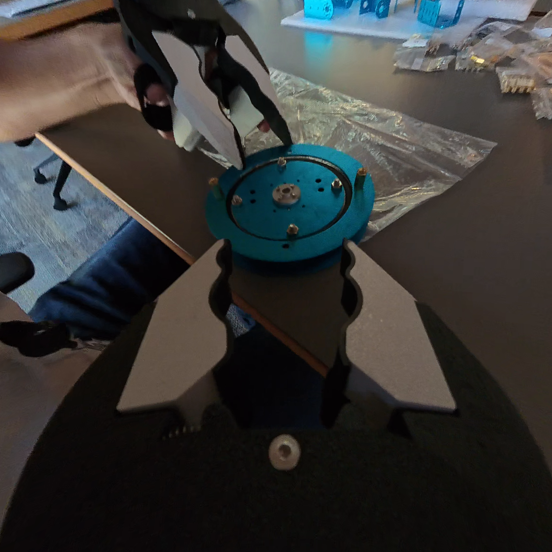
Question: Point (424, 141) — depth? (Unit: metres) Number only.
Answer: 0.234

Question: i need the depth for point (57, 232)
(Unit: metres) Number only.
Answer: 1.469

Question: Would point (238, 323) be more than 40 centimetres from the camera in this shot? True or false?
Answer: True.

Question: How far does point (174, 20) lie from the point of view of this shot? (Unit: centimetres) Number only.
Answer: 18.9

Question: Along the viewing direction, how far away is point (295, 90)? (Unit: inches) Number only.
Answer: 12.7

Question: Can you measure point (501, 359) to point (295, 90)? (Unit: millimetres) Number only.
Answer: 347

